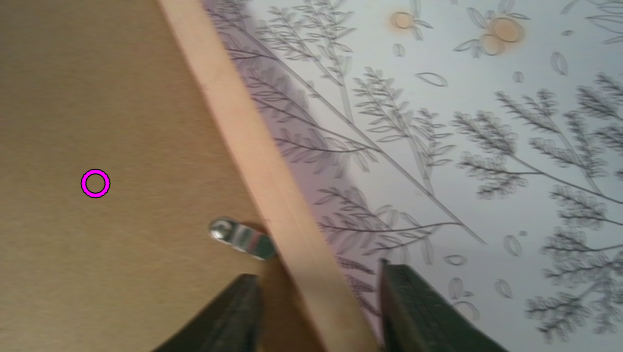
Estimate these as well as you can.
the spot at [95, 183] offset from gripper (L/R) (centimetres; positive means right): -8.4
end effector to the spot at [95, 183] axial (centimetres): 3.0
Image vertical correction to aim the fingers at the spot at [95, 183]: up
